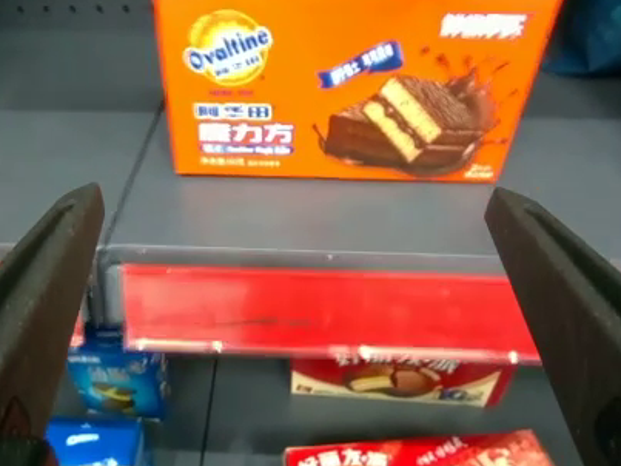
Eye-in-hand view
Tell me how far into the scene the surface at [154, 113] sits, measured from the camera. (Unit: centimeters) 33.0 cm
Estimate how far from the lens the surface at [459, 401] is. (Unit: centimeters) 64.3 cm
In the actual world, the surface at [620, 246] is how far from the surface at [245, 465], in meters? 0.467 m
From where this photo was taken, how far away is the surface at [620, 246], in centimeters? 25.0 cm
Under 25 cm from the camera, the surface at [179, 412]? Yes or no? no
